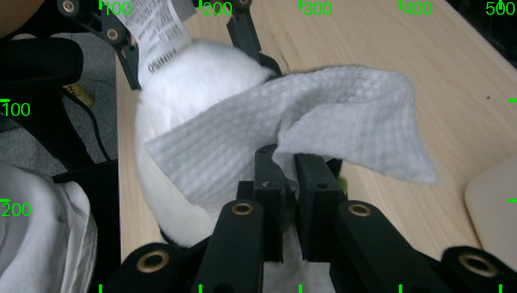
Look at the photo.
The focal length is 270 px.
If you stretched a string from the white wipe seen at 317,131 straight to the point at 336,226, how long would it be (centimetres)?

Around 4.1 centimetres, point to point.

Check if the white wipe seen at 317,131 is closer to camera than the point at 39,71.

yes

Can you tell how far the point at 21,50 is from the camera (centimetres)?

I'd say 37.7 centimetres.

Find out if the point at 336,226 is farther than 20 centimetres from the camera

no

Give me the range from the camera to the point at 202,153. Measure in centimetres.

Roughly 10.2 centimetres.

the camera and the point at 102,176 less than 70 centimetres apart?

yes

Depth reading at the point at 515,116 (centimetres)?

36.5 centimetres, roughly.

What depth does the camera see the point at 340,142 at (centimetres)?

I'd estimate 9.9 centimetres.

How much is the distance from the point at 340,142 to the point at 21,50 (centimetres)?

Somewhere around 48.2 centimetres.

